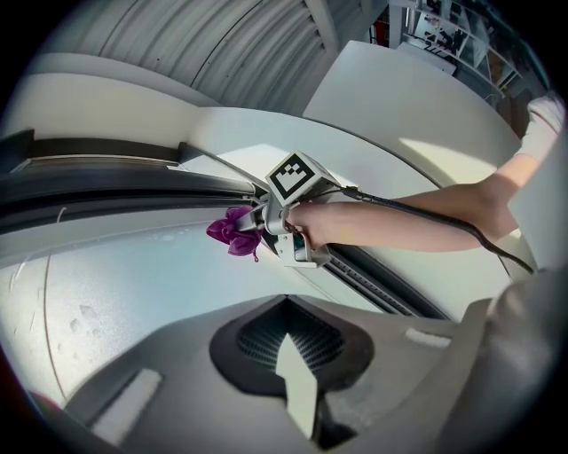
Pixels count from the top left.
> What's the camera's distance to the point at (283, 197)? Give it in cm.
16.7 centimeters.
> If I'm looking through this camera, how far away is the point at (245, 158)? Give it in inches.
17.5 inches.
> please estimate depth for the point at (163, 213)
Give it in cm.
19.6 centimeters.
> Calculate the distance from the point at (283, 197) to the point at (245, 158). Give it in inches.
15.0 inches.
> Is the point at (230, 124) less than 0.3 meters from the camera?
Nope.
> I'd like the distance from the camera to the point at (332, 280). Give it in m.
0.274 meters.
